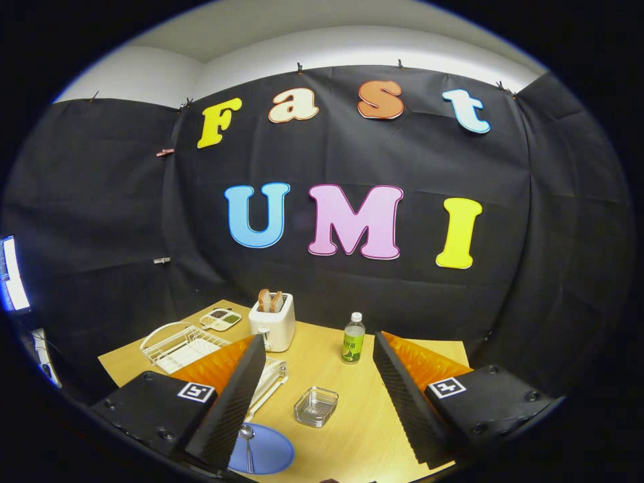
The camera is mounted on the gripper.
Between the small divided tray at pixel (219, 318) and the white toaster at pixel (274, 323), the distance is 34.3 centimeters.
The small divided tray at pixel (219, 318) lies at roughly 77.5 centimeters from the camera.
The z-distance from the camera to the white toaster at pixel (274, 323) is 59.2 centimeters.
The green bottle at pixel (353, 339) has a depth from the camera of 54.4 centimeters.
For the surface at (165, 288) versus the surface at (473, 139), the deeper object is the surface at (165, 288).
